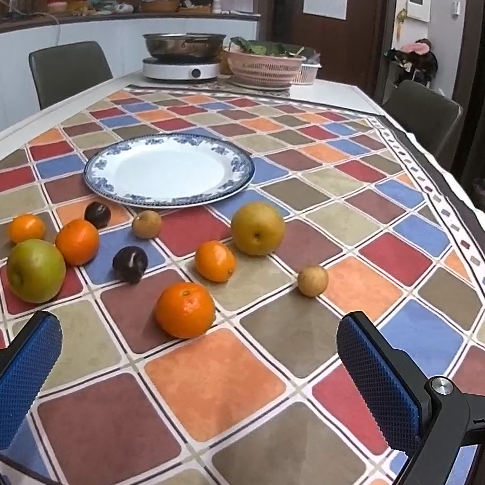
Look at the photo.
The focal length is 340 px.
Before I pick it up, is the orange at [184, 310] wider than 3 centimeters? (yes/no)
Yes.

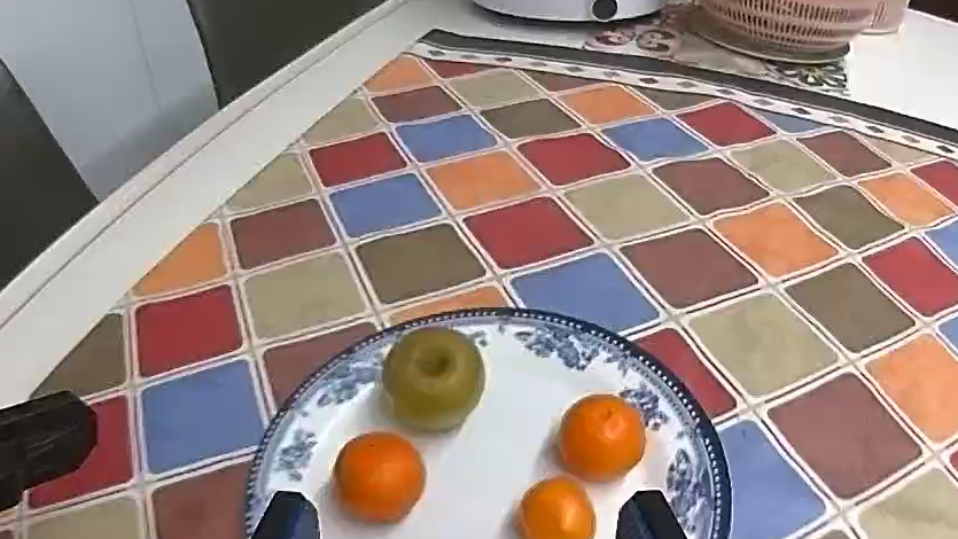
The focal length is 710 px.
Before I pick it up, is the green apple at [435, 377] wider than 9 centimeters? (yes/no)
No.

